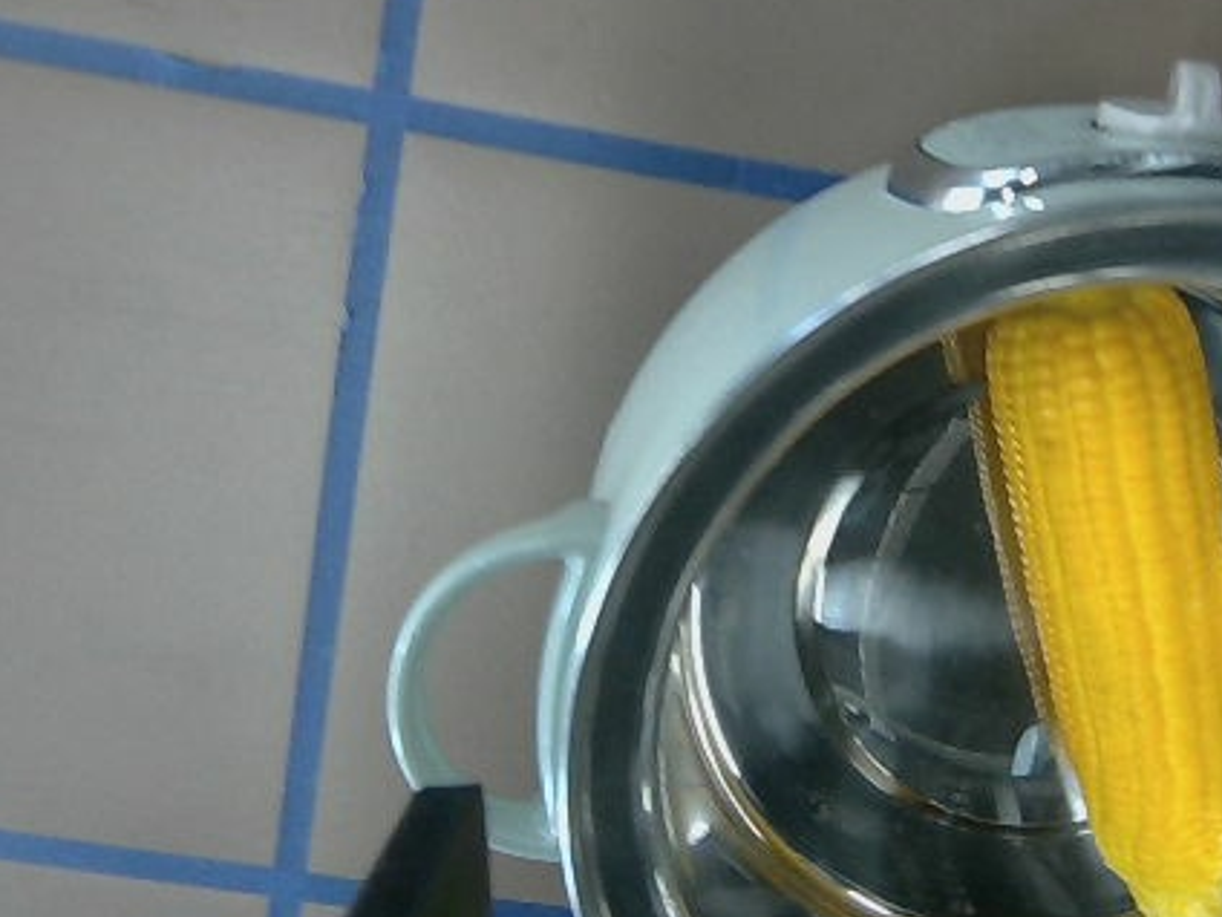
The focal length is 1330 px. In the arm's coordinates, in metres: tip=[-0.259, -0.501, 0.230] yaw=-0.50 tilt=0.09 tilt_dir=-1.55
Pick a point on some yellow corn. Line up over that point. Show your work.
Yellow corn: pixel (1096, 413)
Spot straight below the gripper: (786, 381)
Gap right in the image ≈ 0.063 m
Gap up in the image ≈ 0.014 m, after correcting for the viewing angle (in raw pixels, the point is below the landing spot)
Image right, in the arm's axes = (cos(yaw), sin(yaw)) = (cos(-0.50), sin(-0.50)) = (0.878, -0.479)
Image up, in the arm's axes = (-sin(yaw), cos(yaw)) = (0.479, 0.878)
Move = gap right * image right + gap up * image up = 0.063 * (0.878, -0.479) + 0.014 * (0.479, 0.878) = (0.062, -0.018) m
New position = tip + move = (-0.259, -0.501) + (0.062, -0.018) = (-0.197, -0.519) m
Length of the move = sqrt(0.062^2 + (-0.018)^2) = 0.065 m
Lined up to begin with (within 0.02 m)? 0.065 >= 0.02, so no
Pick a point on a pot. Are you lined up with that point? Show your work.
Pot: pixel (802, 808)
Spot straight below the gripper: (786, 381)
Gap right in the image ≈ 0.001 m
Gap up in the image ≈ -0.103 m
Image right, in the arm's axes = (cos(yaw), sin(yaw)) = (cos(-0.50), sin(-0.50)) = (0.878, -0.479)
Image up, in the arm's axes = (-sin(yaw), cos(yaw)) = (0.479, 0.878)
Move = gap right * image right + gap up * image up = 0.001 * (0.878, -0.479) + (-0.103) * (0.479, 0.878) = (-0.048, -0.091) m
New position = tip + move = (-0.259, -0.501) + (-0.048, -0.091) = (-0.307, -0.592) m
Length of the move = sqrt((-0.048)^2 + (-0.091)^2) = 0.103 m
Lined up (within 0.02 m)? 0.103 >= 0.02, so no
